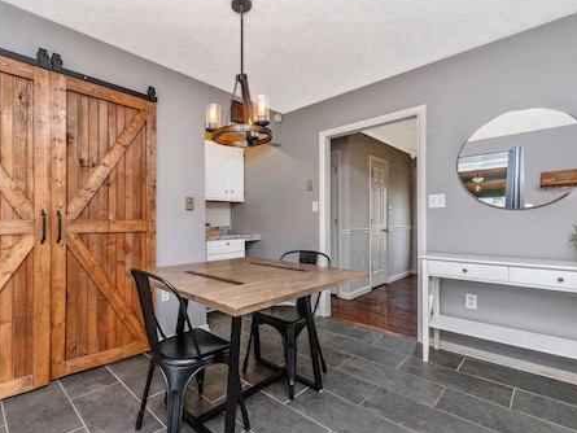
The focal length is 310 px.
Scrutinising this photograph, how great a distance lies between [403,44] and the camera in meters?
2.71

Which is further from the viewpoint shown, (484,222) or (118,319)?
(484,222)

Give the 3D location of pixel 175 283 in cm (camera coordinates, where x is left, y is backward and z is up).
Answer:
(64, -162, -37)

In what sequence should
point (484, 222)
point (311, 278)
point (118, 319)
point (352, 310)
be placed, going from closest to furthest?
point (311, 278) < point (118, 319) < point (484, 222) < point (352, 310)

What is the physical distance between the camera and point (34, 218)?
73.1 inches

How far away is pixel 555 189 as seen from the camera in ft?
8.37

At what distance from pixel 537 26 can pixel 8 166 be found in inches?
154

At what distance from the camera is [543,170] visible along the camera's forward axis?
8.46 ft

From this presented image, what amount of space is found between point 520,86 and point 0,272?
396 centimetres

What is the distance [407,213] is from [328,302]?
3.59 meters

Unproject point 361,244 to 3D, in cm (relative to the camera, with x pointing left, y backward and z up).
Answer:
(-102, -485, -42)

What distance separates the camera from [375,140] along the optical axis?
17.4 ft

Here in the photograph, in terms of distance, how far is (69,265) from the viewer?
80.3 inches

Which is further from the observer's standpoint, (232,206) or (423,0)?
(232,206)

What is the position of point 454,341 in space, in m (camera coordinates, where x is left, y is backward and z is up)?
(-1.37, -2.91, -1.08)

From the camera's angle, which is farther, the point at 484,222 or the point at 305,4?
the point at 484,222

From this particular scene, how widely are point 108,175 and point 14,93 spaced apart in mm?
791

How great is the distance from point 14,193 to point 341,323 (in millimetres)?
3214

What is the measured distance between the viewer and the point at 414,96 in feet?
10.2

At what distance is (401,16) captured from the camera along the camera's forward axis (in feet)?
7.69

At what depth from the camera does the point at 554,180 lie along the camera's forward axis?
8.36 feet

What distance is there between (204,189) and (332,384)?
2.07m

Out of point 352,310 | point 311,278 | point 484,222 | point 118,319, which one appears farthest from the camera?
point 352,310
